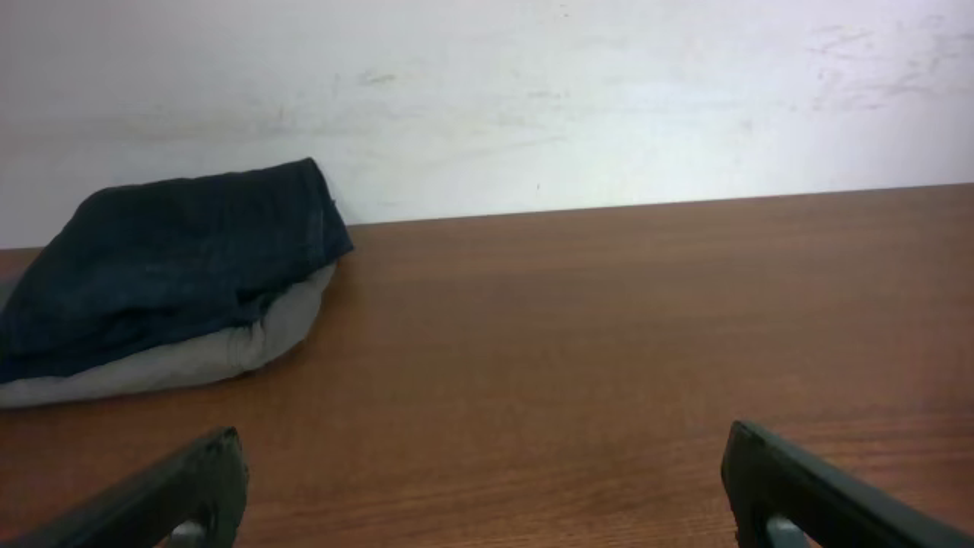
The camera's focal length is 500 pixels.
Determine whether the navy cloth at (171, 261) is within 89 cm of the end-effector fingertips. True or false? True.
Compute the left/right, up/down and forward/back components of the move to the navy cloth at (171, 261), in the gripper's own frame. Left by 27.0 cm, down by 10.0 cm, forward by 30.7 cm.
